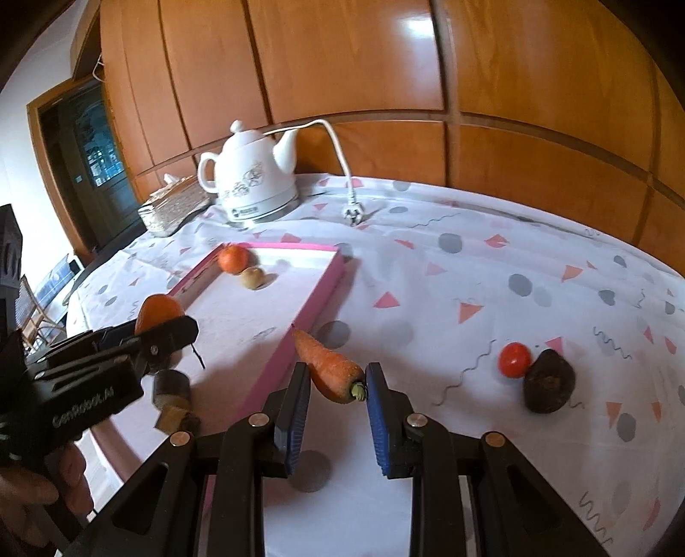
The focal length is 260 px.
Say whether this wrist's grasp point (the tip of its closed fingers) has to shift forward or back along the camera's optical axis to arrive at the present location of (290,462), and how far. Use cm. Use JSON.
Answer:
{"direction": "back", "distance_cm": 6.3}

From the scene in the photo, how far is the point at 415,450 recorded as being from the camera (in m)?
0.07

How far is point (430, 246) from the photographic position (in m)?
0.31

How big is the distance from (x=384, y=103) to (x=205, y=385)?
473 mm

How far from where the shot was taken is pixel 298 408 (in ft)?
0.29

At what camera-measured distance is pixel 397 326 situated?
232 mm

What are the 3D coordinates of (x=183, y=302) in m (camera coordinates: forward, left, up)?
(0.295, 0.194, -0.004)

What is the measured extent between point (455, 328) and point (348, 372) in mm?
151

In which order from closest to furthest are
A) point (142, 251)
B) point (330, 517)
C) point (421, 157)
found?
point (330, 517) → point (421, 157) → point (142, 251)

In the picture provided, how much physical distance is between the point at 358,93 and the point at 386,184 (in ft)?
0.58

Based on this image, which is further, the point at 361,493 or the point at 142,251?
the point at 142,251

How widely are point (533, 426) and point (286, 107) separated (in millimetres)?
628

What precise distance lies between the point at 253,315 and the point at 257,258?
104mm

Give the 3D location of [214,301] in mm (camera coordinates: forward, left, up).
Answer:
(293, 147, -3)

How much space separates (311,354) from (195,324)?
0.264ft

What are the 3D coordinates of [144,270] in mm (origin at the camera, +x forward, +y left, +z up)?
(427, 387, 58)

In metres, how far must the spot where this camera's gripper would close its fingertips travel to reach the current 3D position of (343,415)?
0.07

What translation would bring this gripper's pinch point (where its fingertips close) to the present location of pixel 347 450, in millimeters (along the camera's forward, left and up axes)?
(27, -6, -65)

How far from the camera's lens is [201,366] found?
0.22 m

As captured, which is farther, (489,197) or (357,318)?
(489,197)

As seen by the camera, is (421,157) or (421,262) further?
(421,157)

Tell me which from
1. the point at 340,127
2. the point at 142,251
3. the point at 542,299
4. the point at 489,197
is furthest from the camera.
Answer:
the point at 142,251

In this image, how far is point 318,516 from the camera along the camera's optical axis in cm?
12.3

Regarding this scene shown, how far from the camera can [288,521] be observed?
0.396ft

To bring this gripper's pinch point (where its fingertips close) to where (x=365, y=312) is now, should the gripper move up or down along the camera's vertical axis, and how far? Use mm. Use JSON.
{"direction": "up", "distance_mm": 24}

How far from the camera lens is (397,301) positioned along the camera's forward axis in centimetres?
25.3

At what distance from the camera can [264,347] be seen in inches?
9.04
